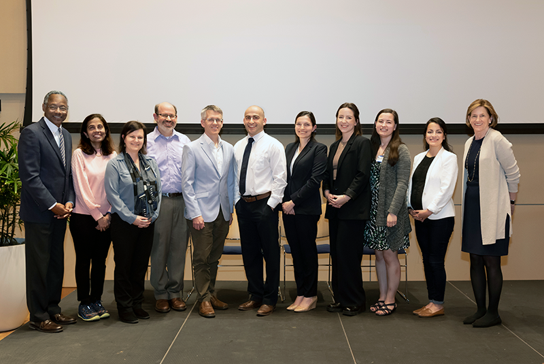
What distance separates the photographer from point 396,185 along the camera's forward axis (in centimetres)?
348

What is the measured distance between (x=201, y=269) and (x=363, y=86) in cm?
281

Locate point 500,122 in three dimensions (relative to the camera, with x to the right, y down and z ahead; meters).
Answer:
(2.71, -0.71, 4.80)

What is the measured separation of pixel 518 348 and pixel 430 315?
0.75 metres

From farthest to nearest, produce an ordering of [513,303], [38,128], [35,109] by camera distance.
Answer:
[35,109], [513,303], [38,128]

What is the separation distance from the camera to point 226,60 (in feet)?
15.6

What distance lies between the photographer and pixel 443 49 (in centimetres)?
474

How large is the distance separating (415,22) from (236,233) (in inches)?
127

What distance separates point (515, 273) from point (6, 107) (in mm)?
6555

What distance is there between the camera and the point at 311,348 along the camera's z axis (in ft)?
9.40

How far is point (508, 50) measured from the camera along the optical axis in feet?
15.6

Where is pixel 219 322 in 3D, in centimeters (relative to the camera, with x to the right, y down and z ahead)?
(-44, 119, 342)

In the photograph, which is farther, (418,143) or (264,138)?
(418,143)

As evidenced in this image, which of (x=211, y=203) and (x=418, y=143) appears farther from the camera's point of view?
(x=418, y=143)

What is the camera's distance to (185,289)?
4531 millimetres

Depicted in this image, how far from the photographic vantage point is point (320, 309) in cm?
375

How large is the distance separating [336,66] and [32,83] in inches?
140

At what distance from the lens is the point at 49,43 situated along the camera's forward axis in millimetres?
4707

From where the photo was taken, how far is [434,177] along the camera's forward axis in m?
3.46

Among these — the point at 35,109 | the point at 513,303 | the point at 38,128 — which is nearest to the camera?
the point at 38,128

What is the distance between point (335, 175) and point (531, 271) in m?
3.20

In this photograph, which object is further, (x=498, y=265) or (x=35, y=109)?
(x=35, y=109)

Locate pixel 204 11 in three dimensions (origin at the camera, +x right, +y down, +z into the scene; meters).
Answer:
(-0.79, -1.99, 4.72)
